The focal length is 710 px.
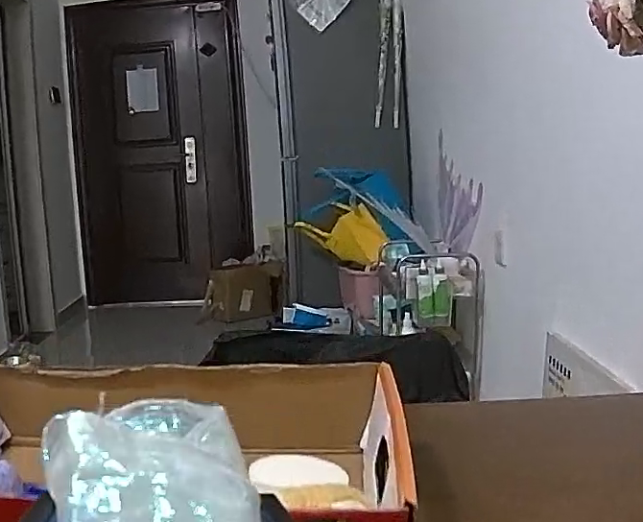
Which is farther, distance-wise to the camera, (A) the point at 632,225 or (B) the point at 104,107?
(B) the point at 104,107

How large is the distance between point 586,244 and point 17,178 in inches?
129.24

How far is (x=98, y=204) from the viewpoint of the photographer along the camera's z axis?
4.71m

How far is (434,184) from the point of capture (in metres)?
2.64

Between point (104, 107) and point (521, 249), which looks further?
point (104, 107)

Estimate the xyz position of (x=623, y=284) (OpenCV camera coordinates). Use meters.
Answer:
(0.539, 0.028, 1.187)

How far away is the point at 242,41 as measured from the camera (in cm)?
463.2

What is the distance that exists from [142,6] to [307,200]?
235.4 cm

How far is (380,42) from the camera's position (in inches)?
117.65

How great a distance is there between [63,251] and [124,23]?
1619mm

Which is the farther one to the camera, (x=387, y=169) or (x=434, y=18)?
(x=387, y=169)

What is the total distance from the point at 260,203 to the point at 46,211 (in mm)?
1453

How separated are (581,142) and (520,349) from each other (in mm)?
604

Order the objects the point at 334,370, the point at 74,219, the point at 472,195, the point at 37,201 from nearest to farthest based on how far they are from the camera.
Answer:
the point at 334,370, the point at 472,195, the point at 37,201, the point at 74,219

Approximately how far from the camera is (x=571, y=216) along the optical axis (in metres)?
1.41

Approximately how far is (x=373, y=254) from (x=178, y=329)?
179.3 centimetres

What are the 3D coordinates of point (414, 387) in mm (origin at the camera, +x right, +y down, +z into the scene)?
(166, 216, 1236)

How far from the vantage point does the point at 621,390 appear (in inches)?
45.01

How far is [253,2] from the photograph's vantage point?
14.952 ft

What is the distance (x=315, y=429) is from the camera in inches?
20.36

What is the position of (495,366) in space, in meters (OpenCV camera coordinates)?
(0.489, 0.277, 1.929)

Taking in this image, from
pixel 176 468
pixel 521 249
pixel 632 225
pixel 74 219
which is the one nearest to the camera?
pixel 176 468

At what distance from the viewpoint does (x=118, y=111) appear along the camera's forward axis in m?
4.64
